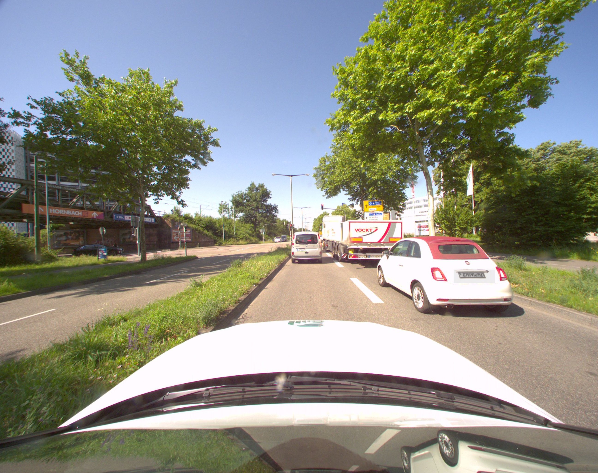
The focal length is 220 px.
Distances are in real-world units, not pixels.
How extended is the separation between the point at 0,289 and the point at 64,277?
3.16 m

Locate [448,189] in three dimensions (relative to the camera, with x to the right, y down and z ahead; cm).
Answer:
(966, -296, 1484)

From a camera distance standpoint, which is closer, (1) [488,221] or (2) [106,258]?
(1) [488,221]

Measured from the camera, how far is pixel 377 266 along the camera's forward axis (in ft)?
23.0

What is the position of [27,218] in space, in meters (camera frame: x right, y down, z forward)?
(-34.47, -2.10, 28.01)

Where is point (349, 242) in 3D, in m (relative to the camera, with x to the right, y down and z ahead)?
(2.13, 0.33, 10.19)

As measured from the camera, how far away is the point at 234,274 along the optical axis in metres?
7.44

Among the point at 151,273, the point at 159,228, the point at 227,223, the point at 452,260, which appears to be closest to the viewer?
the point at 452,260

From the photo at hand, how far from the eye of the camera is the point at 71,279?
9.55 m

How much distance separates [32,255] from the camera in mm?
17177

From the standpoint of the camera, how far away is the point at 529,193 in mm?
13158

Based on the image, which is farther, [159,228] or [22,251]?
[159,228]

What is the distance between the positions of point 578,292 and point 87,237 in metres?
55.2

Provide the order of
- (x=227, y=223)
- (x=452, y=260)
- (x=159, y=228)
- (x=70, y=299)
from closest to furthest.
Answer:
(x=452, y=260), (x=70, y=299), (x=159, y=228), (x=227, y=223)

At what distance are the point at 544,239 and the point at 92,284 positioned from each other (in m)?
23.9

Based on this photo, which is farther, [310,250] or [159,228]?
[159,228]

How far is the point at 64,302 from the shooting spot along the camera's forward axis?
6330 millimetres

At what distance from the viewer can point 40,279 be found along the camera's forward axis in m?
9.06

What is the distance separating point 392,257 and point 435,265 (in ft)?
5.32

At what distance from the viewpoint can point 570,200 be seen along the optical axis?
39.4 ft

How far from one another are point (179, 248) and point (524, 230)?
43.9 metres

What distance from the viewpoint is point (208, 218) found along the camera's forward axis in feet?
171

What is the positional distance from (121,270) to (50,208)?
991 inches
